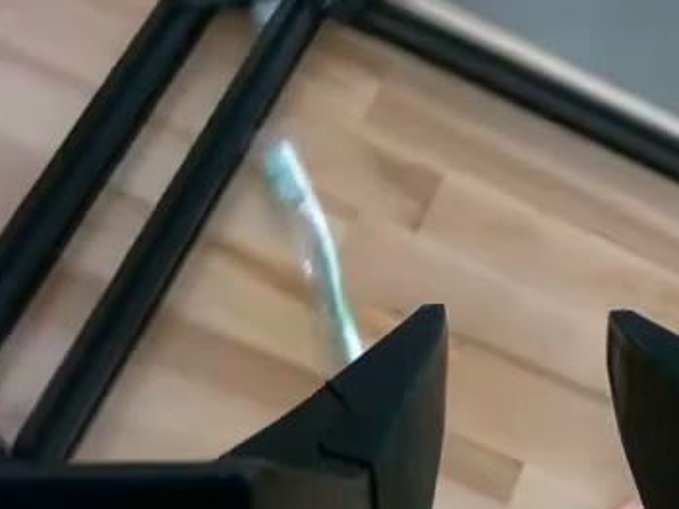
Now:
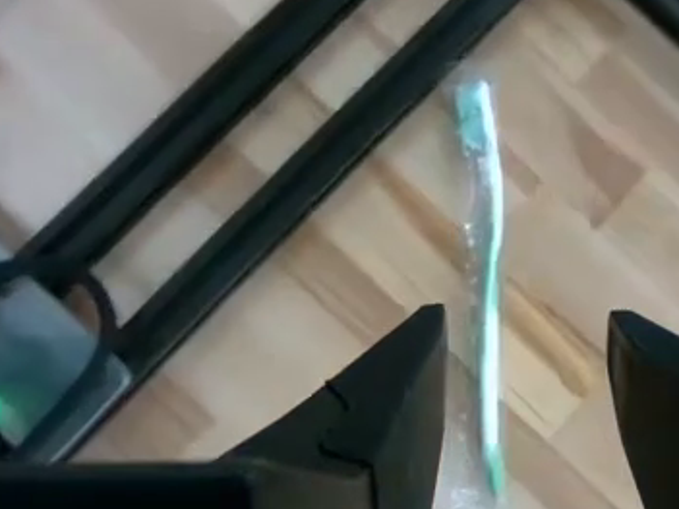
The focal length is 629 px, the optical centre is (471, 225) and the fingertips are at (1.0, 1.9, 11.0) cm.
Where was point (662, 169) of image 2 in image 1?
[455, 169]
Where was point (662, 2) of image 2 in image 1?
[415, 40]
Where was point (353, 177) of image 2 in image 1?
[191, 255]
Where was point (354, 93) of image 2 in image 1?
[170, 183]
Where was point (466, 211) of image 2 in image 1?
[302, 253]
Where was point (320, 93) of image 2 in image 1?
[138, 193]
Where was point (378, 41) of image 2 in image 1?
[179, 134]
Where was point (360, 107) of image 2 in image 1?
[179, 193]
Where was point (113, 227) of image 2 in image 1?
out of view
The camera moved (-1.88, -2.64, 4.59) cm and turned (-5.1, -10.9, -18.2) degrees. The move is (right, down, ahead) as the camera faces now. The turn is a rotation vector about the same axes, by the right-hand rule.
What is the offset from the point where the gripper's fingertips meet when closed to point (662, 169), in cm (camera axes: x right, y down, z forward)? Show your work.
In image 1: (455, 169)
Lens distortion: small
Without the rotation = (455, 169) rotated by (5.1, 10.9, 18.2) degrees = (602, 128)
Disparity in x = 602 - 662 = -60 px
Pixels from centre = 602 - 471 = 131 px
Depth = (focal length × move right - pixels from centre × move ahead) / disparity = (629 × (-1.88) - 131 × 4.59) / (-60) = (-1182.52 - 601.29) / (-60) = -1783.81 / (-60) = 29.7 cm
Right of the camera = (x - centre x) × depth / focal length = (662 - 471) × 29.7 / 629 = 9.0 cm
Down from the camera = (y - centre y) × depth / focal length = (169 - 225) × 29.7 / 629 = -2.6 cm
From the fingertips = (right, down, depth) - fingertips = (9.0, -2.6, 29.7) - (1.0, 1.9, 11.0) = (8.0, -4.5, 18.7) cm
If I closed now, would that point be between the fingertips? no
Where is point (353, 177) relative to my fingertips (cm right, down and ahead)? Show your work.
In image 1: (191, 255)
Lens distortion: small
Without the rotation = (191, 255) rotated by (5.1, 10.9, 18.2) degrees = (335, 134)
Disparity in y = 134 - 177 = -43 px
Pixels from centre = 134 - 225 = -91 px
Depth = (focal length × move down - pixels from centre × move ahead) / disparity = (629 × (-2.64) - (-91) × 4.59) / (-43) = (-1660.56 - (-417.69)) / (-43) = -1242.87 / (-43) = 28.9 cm
Right of the camera = (x - centre x) × depth / focal length = (353 - 471) × 28.9 / 629 = -5.4 cm
Down from the camera = (y - centre y) × depth / focal length = (177 - 225) × 28.9 / 629 = -2.2 cm
From the fingertips = (right, down, depth) - fingertips = (-5.4, -2.2, 28.9) - (1.0, 1.9, 11.0) = (-6.4, -4.1, 17.9) cm
If I closed now, would that point be between the fingertips? no
